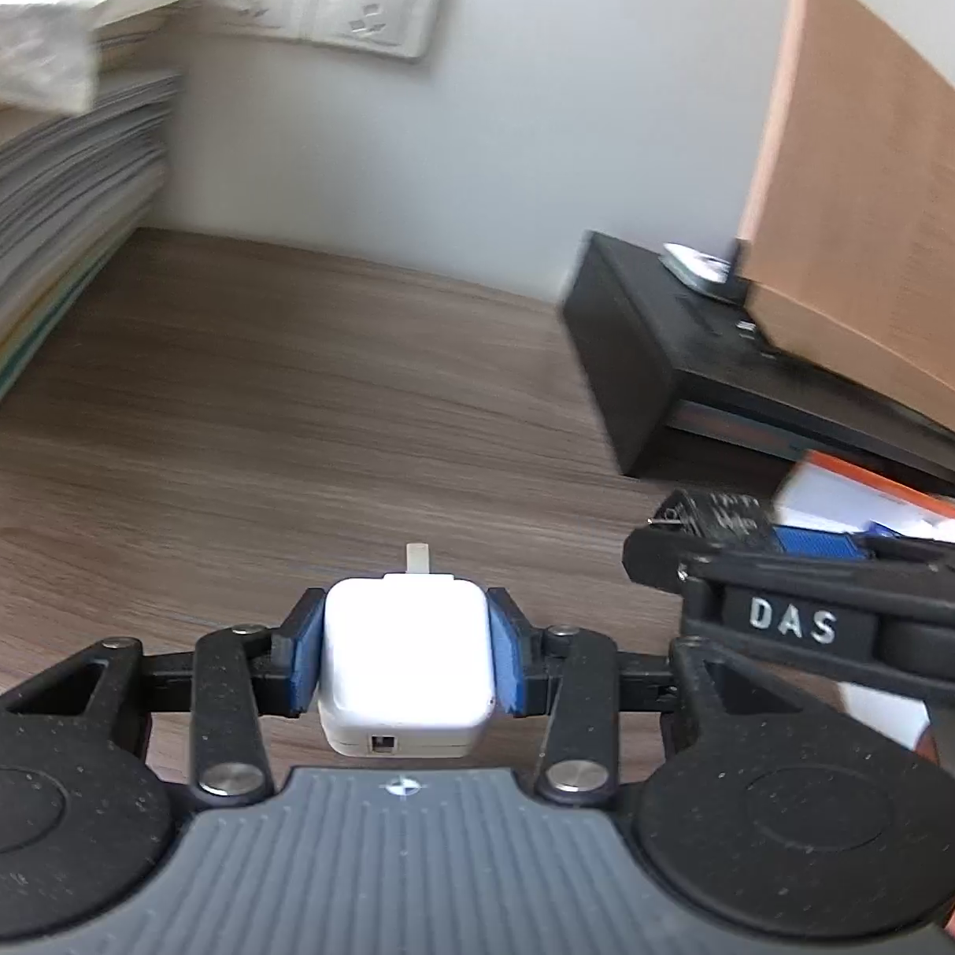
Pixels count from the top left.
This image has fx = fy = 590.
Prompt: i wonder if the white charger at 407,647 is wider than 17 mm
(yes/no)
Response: Yes.

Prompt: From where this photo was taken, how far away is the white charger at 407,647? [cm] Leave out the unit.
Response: 12.4

